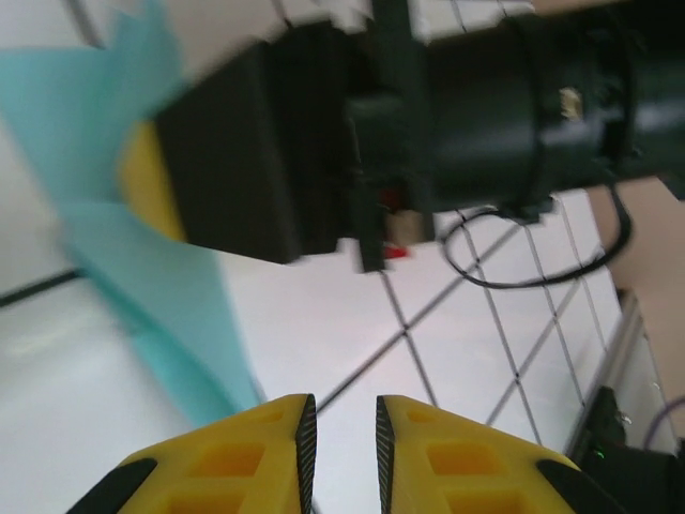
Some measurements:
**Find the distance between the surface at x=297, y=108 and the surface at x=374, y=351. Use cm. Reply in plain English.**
From the surface at x=297, y=108 to the surface at x=374, y=351 it is 15.1 cm.

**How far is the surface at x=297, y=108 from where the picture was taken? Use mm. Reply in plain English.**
The surface at x=297, y=108 appears at a camera distance of 113 mm.

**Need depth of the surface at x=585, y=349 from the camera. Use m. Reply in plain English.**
The surface at x=585, y=349 is at a depth of 0.444 m.

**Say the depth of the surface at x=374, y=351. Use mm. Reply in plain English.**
The estimated depth of the surface at x=374, y=351 from the camera is 230 mm.

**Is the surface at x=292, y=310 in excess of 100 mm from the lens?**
Yes

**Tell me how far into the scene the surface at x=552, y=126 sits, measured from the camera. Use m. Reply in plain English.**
The surface at x=552, y=126 sits 0.113 m from the camera.

